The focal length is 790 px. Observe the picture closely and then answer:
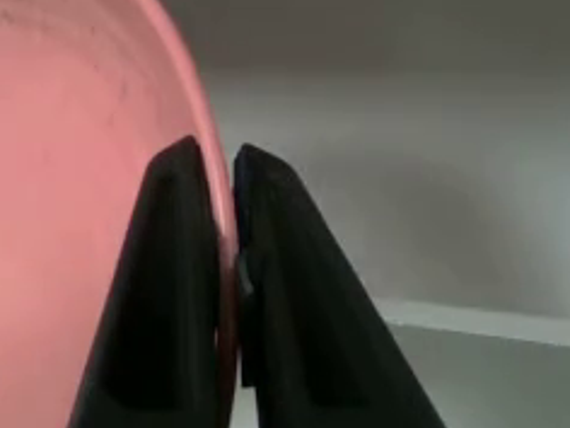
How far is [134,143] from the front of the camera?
130 mm

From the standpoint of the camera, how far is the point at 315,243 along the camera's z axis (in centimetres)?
9.7

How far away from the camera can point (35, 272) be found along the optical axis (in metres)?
0.140

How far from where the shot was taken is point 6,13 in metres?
0.142

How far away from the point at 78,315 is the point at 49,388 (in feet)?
0.046

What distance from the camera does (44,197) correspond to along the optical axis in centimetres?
14.0

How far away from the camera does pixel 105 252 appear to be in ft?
0.433

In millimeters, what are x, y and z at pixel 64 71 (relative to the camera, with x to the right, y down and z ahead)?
(-40, -25, 138)

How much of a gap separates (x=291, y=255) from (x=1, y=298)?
72 millimetres

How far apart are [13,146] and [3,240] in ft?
0.059

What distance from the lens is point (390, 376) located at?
82 millimetres

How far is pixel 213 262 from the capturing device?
97mm

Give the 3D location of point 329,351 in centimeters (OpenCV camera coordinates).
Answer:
(0.4, 1.4, 8.5)

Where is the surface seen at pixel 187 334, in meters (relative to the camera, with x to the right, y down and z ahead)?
(-0.010, 0.013, 0.083)

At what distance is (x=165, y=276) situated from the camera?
0.294ft

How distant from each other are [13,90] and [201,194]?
6.1 centimetres
